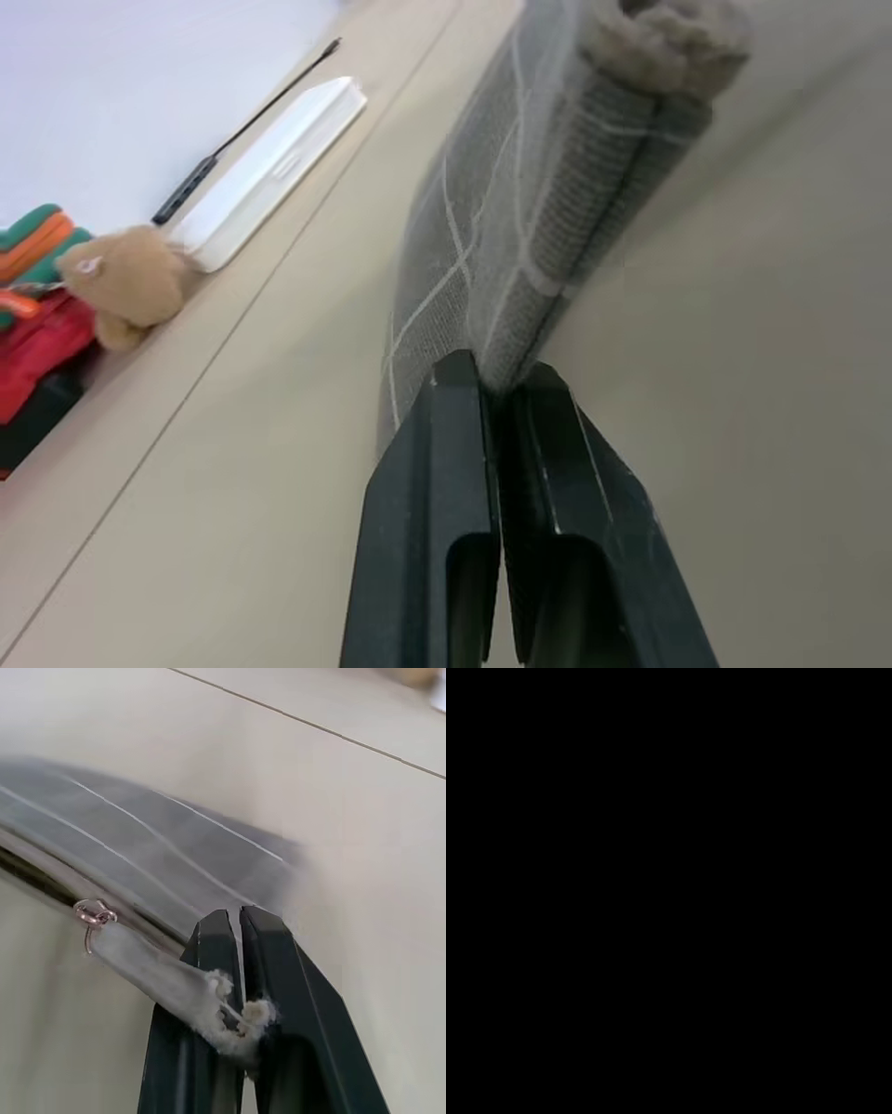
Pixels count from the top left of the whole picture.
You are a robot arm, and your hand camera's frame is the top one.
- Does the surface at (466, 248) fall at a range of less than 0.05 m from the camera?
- no
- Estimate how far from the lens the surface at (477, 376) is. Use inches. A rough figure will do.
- 3 in
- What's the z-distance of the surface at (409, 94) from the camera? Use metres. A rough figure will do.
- 0.41 m
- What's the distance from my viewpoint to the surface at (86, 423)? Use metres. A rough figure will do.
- 0.36 m
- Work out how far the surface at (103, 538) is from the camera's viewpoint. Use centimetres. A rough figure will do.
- 24 cm
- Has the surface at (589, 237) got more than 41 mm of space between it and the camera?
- yes
